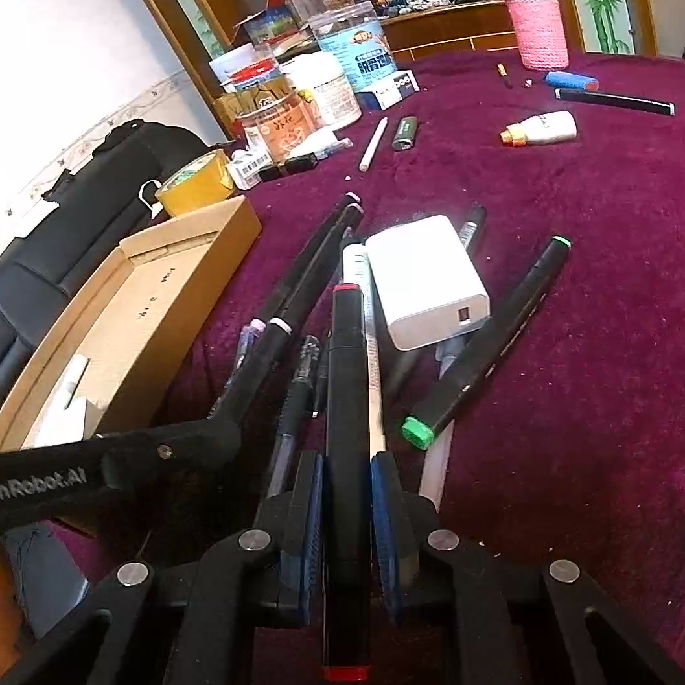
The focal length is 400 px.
**please estimate depth for the red-capped black marker at pixel column 348, row 431
I need it in meters. A rough figure will do. Leave out the unit.**
0.13

**Tell me if the red-capped black marker at pixel column 348, row 431 would slide into a 0.026 m opening without touching the sides. (Y/N)**
Y

